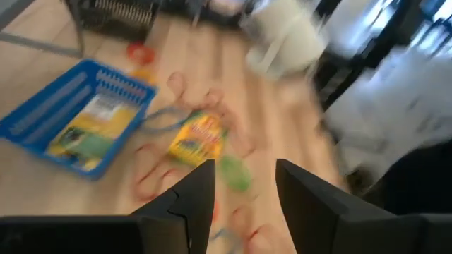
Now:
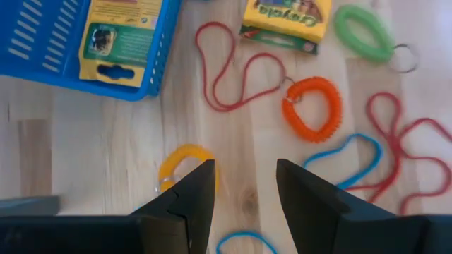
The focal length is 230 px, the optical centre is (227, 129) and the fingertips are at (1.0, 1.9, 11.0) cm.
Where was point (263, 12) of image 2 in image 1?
[180, 148]
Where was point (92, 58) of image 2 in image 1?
[63, 145]
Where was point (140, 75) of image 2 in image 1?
[96, 162]
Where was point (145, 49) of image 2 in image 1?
[101, 149]
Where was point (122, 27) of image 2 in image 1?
[91, 134]
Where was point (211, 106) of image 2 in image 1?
[133, 195]
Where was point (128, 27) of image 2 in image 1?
[95, 135]
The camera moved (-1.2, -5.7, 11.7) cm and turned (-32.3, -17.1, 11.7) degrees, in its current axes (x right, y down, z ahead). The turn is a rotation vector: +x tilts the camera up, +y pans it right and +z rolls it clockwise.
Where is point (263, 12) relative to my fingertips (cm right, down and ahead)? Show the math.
Match in image 1: (180, 148)
Lens distortion: small
Corrected for the turn = (180, 148) rotated by (32.3, 17.1, -11.7) degrees = (240, 13)
Parallax in x = 240 - 263 = -23 px
Pixels from centre = 240 - 227 = 13 px
Depth = (focal length × move right - pixels from centre × move ahead) / parallax = (230 × (-1.2) - 13 × 11.7) / (-23) = (-276 - 152.1) / (-23) = -428.1 / (-23) = 18.6 cm
Right of the camera ≈ 3.0 cm
Down from the camera ≈ -9.6 cm
Offset = (right, down, depth) - fingertips = (3.0, -9.6, 18.6) - (1.0, 1.9, 11.0) = (2.0, -11.5, 7.6) cm
Would closing now pinch that exact spot? no
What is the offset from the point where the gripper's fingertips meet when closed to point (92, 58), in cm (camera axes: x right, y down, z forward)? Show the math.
Match in image 1: (63, 145)
Lens distortion: small
Corrected for the turn = (63, 145) rotated by (32.3, 17.1, -11.7) degrees = (135, 40)
Parallax in x = 135 - 92 = 43 px
Pixels from centre = 135 - 227 = -92 px
Depth = (focal length × move right - pixels from centre × move ahead) / parallax = (230 × (-1.2) - (-92) × 11.7) / 43 = (-276 - (-1076.4)) / 43 = 800.4 / 43 = 18.6 cm
Right of the camera ≈ -11.0 cm
Down from the camera ≈ -5.9 cm
Offset = (right, down, depth) - fingertips = (-11.0, -5.9, 18.6) - (1.0, 1.9, 11.0) = (-12.0, -7.8, 7.6) cm
Would closing now pinch that exact spot? no
